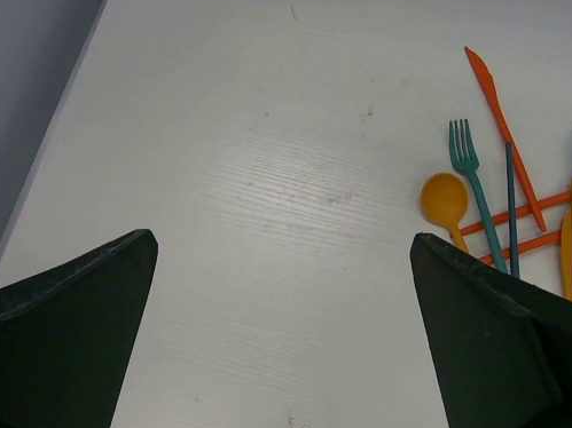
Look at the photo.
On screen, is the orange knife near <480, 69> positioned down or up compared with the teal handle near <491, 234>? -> Up
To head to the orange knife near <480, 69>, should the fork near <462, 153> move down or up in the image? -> Up
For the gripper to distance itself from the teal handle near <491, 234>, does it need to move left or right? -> Left
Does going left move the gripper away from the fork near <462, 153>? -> Yes
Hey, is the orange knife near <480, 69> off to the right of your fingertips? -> Yes
